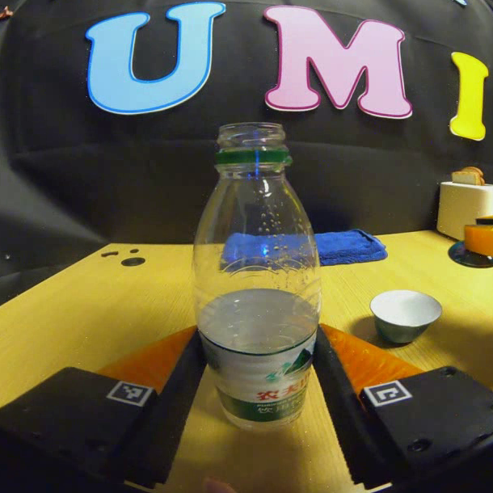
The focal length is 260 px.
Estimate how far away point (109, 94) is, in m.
0.441
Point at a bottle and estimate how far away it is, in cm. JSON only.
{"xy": [254, 252], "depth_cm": 10.2}
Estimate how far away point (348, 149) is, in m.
0.542
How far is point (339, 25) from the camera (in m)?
0.430
